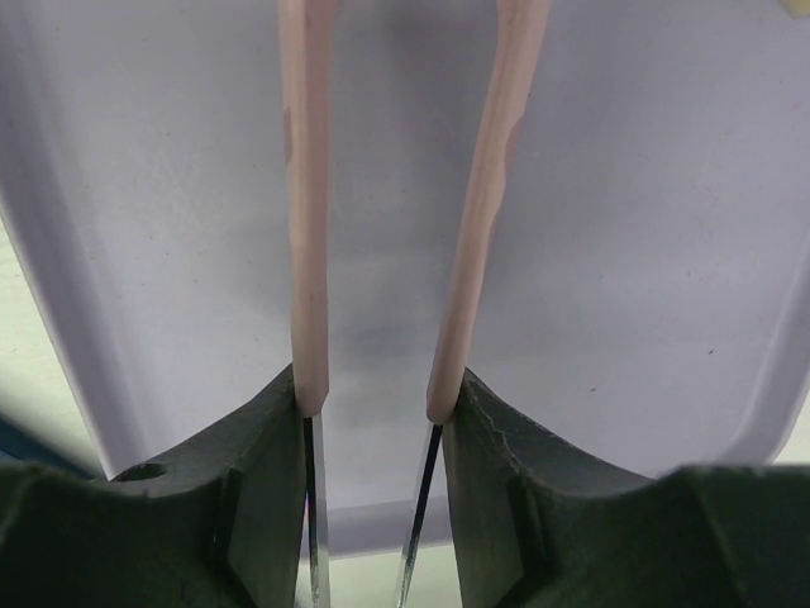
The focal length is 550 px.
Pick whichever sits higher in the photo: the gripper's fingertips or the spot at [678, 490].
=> the gripper's fingertips
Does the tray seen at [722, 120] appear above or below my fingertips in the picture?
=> above
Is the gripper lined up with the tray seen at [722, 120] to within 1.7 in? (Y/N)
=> N
